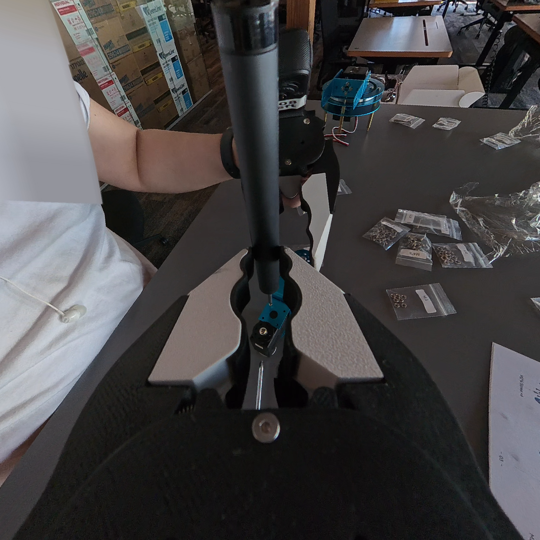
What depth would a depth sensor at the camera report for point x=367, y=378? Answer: roughly 64 millimetres
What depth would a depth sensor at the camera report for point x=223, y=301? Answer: roughly 91 millimetres
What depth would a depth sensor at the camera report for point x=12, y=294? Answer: roughly 195 millimetres
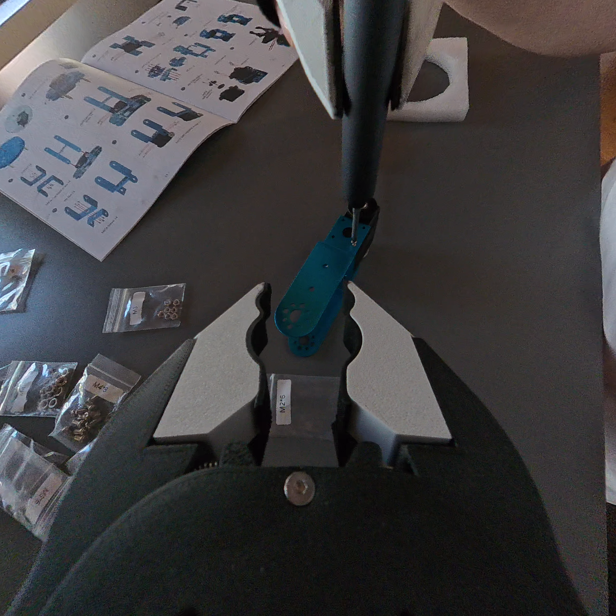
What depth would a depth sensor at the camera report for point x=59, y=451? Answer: roughly 185 millimetres
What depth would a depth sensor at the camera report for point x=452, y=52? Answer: roughly 280 millimetres
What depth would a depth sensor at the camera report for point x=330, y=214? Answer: roughly 237 millimetres
